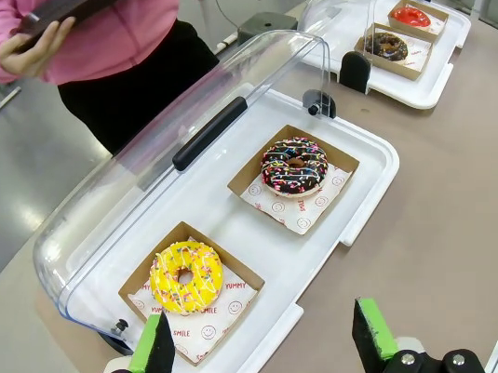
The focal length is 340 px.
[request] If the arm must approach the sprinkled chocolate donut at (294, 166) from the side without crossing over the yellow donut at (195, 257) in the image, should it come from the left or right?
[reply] right
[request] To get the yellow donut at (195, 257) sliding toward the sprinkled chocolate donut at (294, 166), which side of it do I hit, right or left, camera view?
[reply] left
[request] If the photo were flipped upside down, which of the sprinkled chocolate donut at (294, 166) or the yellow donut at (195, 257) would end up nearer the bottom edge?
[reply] the sprinkled chocolate donut
